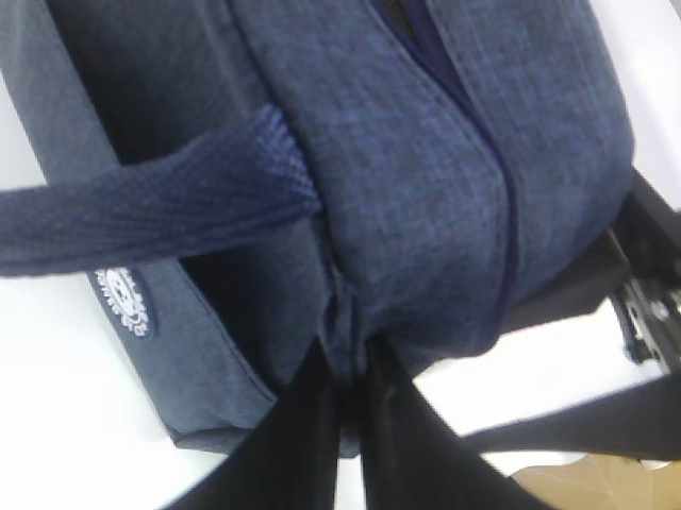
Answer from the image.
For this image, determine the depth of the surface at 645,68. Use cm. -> About 41.2 cm.
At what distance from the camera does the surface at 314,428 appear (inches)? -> Somewhere near 3.2 in.
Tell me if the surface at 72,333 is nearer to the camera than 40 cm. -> Yes
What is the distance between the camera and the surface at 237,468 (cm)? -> 7.0 cm, roughly.
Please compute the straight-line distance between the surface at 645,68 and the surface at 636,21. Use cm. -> Roughly 4.2 cm.
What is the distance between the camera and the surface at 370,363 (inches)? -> Maybe 4.0 in.
